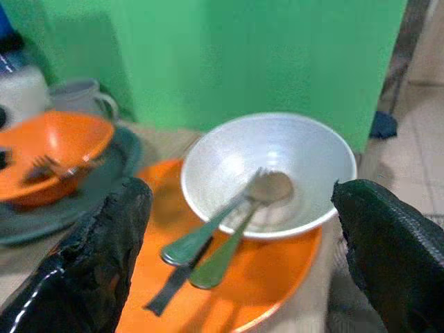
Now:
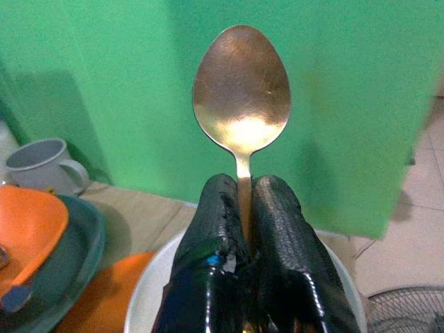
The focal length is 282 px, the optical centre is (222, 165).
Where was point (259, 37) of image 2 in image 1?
out of view
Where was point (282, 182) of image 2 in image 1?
on the gripper
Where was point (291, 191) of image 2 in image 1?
on the gripper
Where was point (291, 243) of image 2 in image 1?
on the gripper
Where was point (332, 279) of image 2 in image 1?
on the gripper
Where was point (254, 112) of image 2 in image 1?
out of view
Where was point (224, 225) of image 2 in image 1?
on the gripper
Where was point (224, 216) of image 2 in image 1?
on the gripper
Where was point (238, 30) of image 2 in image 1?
out of view
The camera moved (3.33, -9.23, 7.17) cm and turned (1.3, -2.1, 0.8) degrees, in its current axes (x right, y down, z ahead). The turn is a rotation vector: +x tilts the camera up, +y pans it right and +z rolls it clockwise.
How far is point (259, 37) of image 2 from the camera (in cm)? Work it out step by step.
Same point in image 1: out of view, so can't triangulate
Depth by eye ≈ 11.9 cm
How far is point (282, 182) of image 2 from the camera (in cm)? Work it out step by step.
Same point in image 1: it moves with the camera, so can't triangulate
Depth by eye ≈ 9.8 cm
